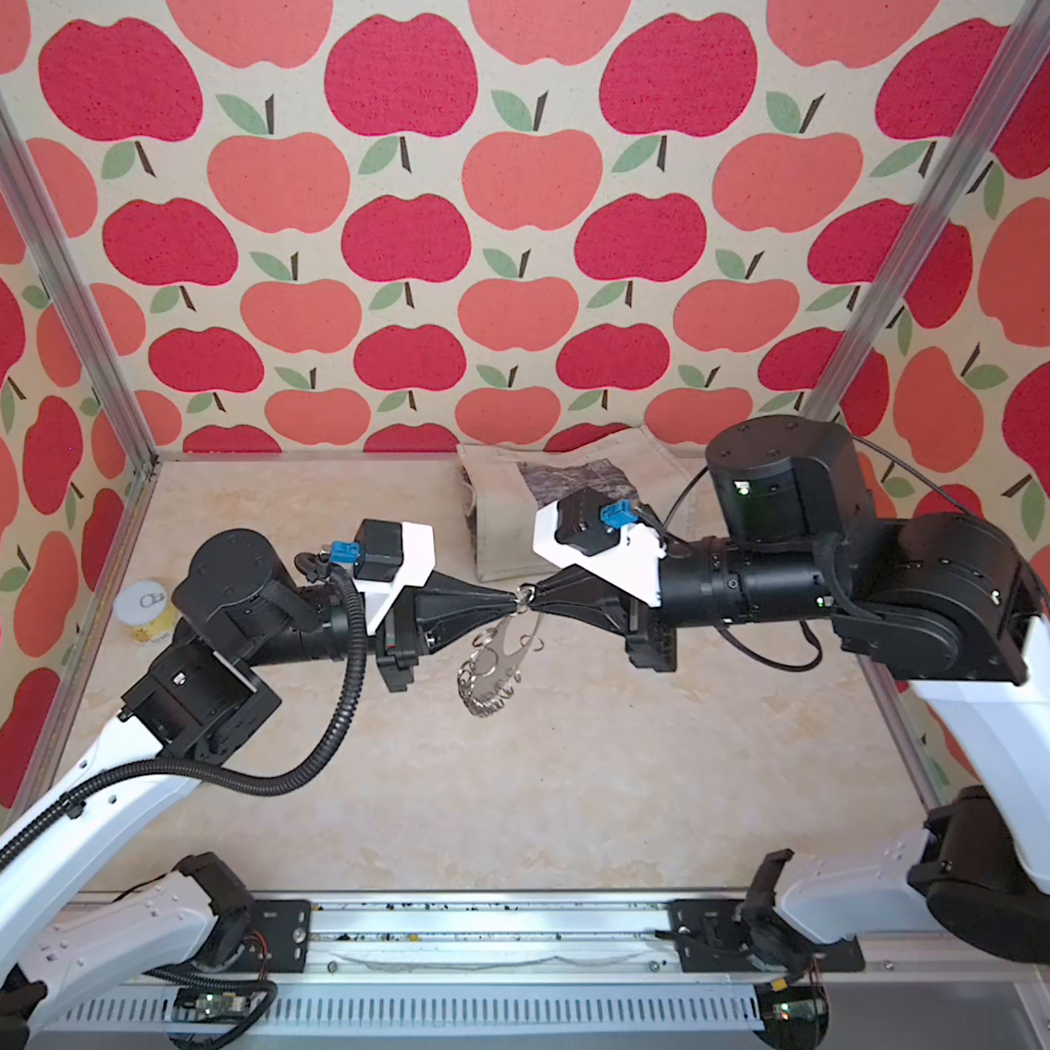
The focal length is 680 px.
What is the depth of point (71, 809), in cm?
42.3
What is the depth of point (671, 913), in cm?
76.8
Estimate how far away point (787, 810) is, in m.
0.843
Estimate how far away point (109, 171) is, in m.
0.906
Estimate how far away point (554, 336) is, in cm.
110.1
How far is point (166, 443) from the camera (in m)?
1.278
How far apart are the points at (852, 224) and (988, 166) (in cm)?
15.1
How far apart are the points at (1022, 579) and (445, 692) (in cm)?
68.9
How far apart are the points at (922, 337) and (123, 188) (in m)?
1.127
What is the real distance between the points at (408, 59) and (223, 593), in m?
0.729
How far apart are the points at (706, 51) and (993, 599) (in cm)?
77.0
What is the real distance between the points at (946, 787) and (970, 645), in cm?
76.1
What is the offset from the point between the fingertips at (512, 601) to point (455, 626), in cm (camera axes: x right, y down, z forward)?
-4.3, 2.0, 1.0
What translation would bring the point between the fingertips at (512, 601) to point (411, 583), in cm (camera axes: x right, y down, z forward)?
-7.4, -2.1, -7.2
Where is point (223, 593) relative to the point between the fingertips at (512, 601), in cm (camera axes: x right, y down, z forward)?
-19.1, -1.5, -8.3
